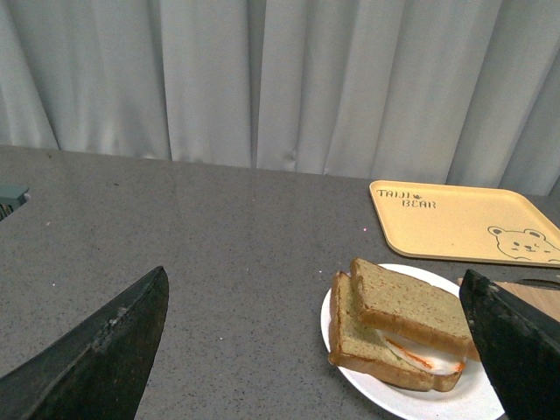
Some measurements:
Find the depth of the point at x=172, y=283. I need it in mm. 453
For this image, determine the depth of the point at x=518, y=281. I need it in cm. 49.1
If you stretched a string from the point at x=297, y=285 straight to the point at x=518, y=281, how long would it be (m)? 0.316
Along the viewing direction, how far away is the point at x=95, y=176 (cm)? 69.1
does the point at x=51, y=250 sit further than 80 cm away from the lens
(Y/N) N
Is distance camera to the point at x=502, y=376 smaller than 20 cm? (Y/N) Y
